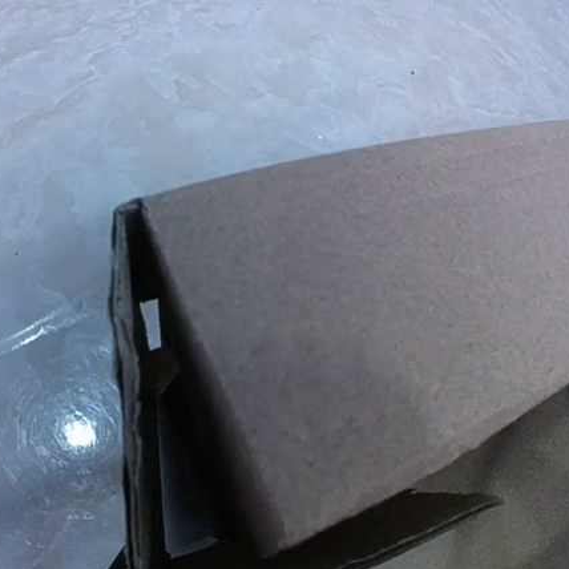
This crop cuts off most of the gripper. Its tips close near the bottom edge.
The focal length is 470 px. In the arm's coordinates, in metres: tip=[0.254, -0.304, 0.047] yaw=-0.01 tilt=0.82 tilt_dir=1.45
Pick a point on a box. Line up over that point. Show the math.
Box: at (368, 306)
Going straight down, the gripper lands at: (204, 534)
Offset right in the image ≈ 0.013 m
Offset up in the image ≈ 0.035 m
Image right, in the arm's axes = (cos(yaw), sin(yaw)) = (cos(-0.01), sin(-0.01)) = (1.000, -0.010)
Image up, in the arm's axes = (-sin(yaw), cos(yaw)) = (0.010, 1.000)
Move = offset right × image right + offset up × image up = 0.013 × (1.000, -0.010) + 0.035 × (0.010, 1.000) = (0.013, 0.035) m
New position = tip + move = (0.254, -0.304) + (0.013, 0.035) = (0.267, -0.269) m
Distance to move = √(0.013² + 0.035²) = 0.037 m
Lined up before the move (within 0.02 m)? 0.037 ≥ 0.02, so no
